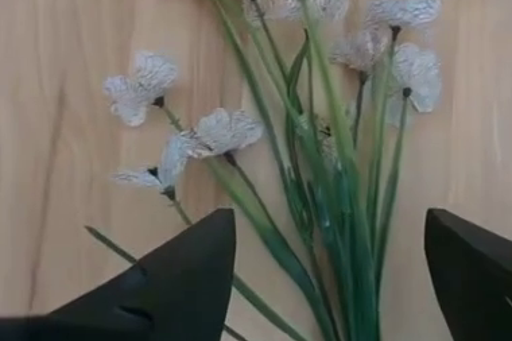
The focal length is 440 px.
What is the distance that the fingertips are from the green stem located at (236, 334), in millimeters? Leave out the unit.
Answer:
89
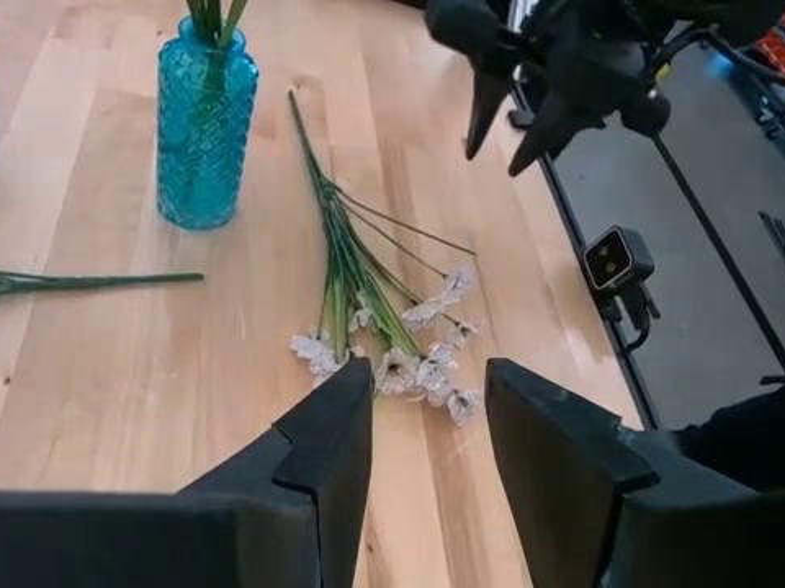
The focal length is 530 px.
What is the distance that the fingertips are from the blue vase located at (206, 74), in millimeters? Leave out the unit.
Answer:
254
